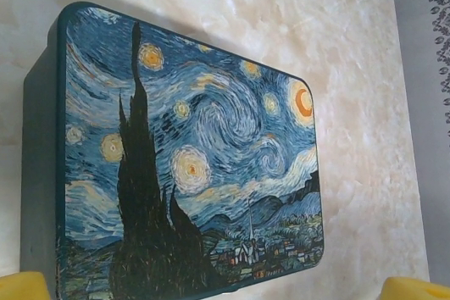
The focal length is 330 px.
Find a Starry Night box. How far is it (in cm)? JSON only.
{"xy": [170, 192], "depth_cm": 15.1}
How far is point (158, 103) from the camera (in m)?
0.15
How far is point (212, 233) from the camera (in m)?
0.16
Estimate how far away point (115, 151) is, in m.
0.14
